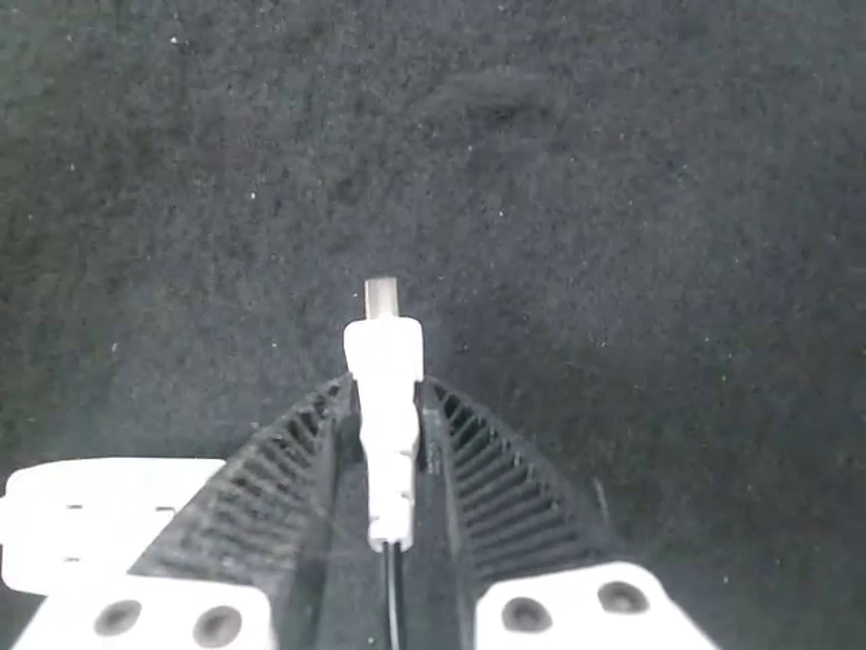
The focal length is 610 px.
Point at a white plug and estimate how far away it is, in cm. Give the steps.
Pixel: (383, 345)
Opposite edges: (383, 278), (383, 543)
Apparent span = 543 - 278 = 265 px
Actual span ~ 5.3 cm
Depth = focal length * actual span / apparent span = 610 * 5.3 / 265 = 12.2 cm
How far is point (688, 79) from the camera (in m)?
0.158
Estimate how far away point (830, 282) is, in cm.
15.4
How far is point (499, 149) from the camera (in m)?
0.159
